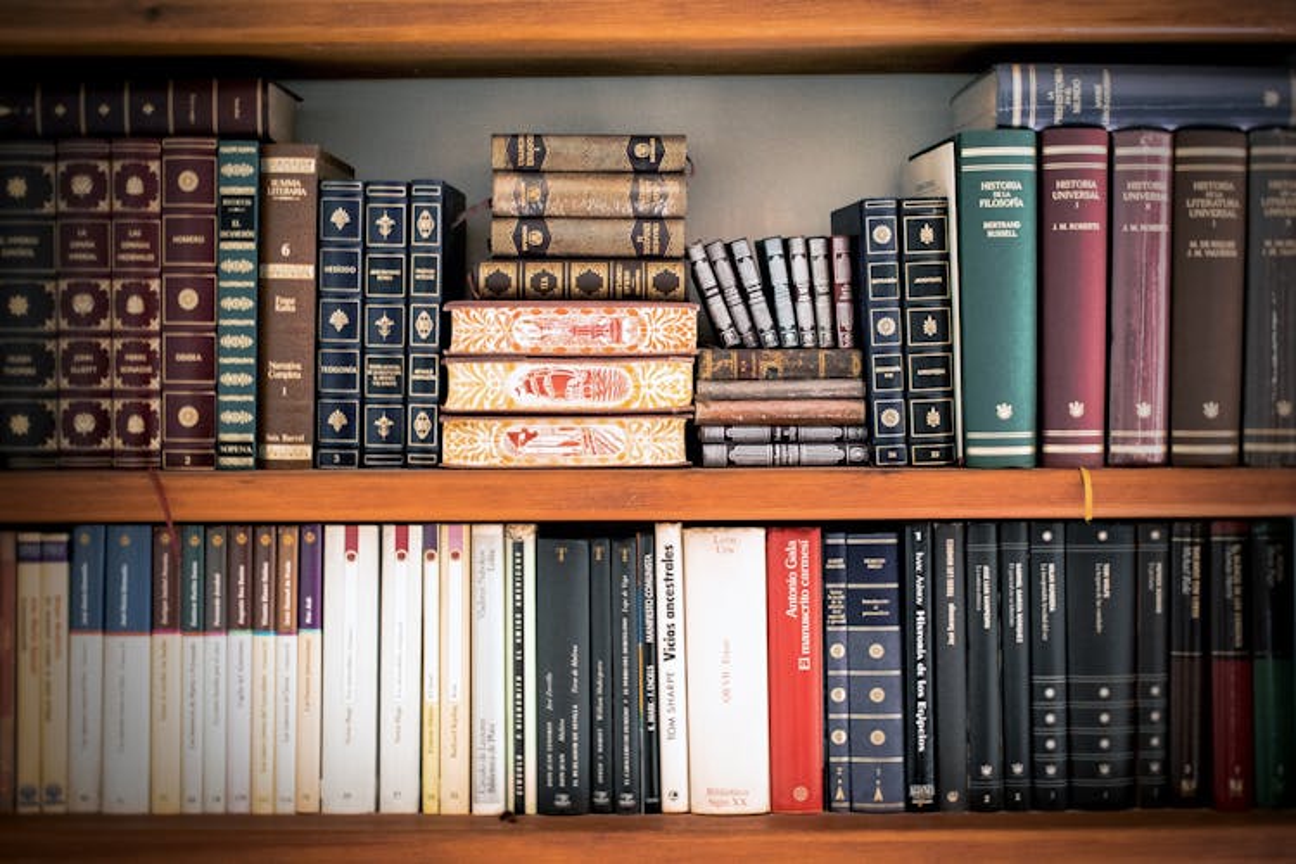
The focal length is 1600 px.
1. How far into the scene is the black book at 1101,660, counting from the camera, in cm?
Roughly 119.5 cm from the viewpoint.
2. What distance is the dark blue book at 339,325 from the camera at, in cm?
120.8 cm from the camera.
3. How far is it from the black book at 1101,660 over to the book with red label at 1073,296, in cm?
Around 27.3 cm, point to point.
